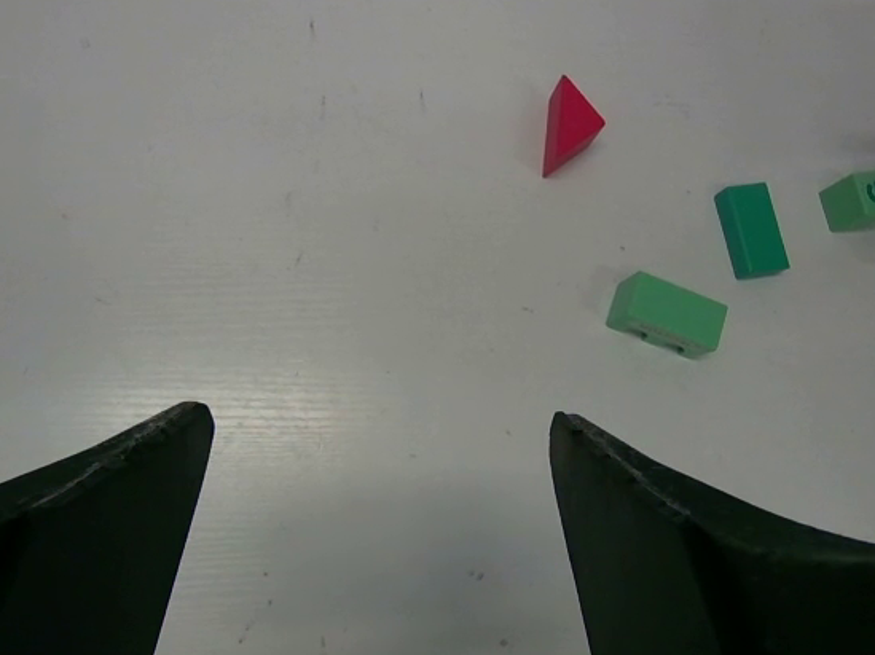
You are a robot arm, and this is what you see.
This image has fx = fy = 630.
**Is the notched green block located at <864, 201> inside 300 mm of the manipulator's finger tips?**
no

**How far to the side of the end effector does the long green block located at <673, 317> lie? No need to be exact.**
Just about 16 cm right.

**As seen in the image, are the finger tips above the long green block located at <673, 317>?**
No.

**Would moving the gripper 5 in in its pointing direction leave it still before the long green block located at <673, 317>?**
yes

